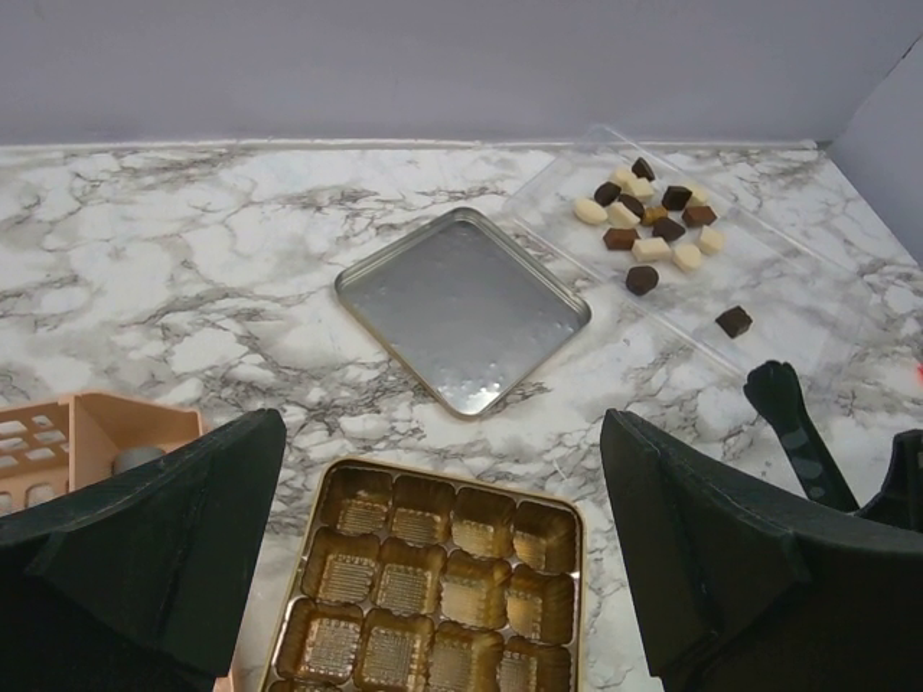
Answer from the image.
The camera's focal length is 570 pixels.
How big is the sideways gap from the hand to the golden-brown compartment tray at <437, 583>, and which way in centimeters?
1.2 to the left
How far does the arm still need to advance before the fingertips are even with the golden-brown compartment tray at <437, 583> in centimeters?
3.8
